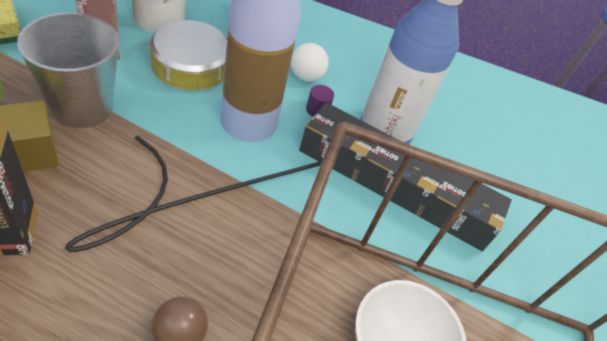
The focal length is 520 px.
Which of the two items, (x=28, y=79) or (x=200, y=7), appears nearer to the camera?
(x=28, y=79)

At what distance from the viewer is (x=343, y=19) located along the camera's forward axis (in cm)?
69.4

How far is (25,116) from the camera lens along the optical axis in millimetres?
435

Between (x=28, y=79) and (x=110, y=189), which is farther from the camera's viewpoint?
(x=28, y=79)

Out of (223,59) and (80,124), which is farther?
(223,59)

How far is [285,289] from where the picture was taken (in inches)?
10.86

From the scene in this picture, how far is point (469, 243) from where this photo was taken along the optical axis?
0.491 metres

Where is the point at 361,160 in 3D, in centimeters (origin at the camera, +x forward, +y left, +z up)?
(49.2, -5.5, 0.9)

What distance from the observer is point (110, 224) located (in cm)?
42.9

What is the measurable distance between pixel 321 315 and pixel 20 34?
346 millimetres

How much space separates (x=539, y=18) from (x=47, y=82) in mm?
2356

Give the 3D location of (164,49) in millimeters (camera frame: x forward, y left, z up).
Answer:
(537, 143, 126)

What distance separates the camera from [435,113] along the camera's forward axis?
1.989 ft

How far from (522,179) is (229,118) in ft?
1.055

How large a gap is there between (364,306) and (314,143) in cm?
17.5

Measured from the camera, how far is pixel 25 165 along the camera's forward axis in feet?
1.454

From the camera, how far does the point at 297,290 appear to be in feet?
1.401
